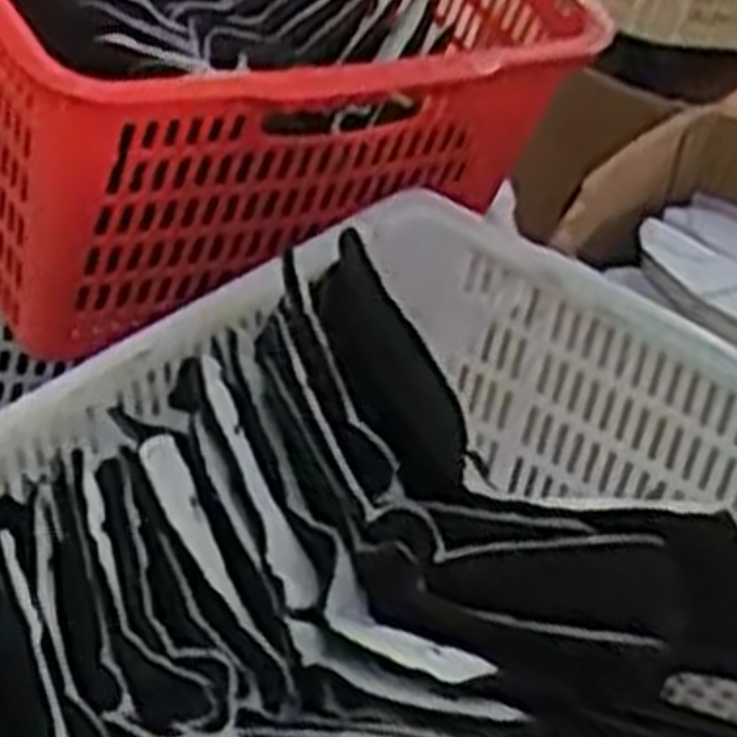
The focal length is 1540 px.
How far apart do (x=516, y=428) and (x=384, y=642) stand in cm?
31.6

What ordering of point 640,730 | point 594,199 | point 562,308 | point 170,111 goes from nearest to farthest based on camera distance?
point 640,730, point 170,111, point 562,308, point 594,199

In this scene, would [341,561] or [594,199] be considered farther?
[594,199]

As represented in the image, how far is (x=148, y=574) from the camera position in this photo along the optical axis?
697mm

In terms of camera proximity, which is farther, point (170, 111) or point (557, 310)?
point (557, 310)

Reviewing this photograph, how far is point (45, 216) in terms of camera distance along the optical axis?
34.93 inches

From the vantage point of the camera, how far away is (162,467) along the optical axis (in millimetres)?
735

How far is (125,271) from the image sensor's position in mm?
930

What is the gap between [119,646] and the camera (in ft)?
2.214

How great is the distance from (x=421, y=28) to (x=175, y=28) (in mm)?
255

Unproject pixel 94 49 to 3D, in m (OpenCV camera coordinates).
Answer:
(-0.157, -0.183, 0.867)

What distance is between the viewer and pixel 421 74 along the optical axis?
2.988 ft

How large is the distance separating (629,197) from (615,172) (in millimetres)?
34

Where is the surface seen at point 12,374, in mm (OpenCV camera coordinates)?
(-262, 4, 1124)

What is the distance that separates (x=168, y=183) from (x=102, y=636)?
11.90 inches

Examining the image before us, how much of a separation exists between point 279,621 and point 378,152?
0.346 meters

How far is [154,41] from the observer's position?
920 mm

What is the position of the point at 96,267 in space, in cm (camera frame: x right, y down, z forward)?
(-16.3, -6.0, 91.3)

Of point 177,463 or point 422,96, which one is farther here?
point 422,96

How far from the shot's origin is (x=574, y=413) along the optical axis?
0.945m

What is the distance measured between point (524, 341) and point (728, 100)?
839mm

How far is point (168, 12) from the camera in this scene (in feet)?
3.203

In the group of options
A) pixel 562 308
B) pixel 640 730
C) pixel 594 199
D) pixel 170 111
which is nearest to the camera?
pixel 640 730
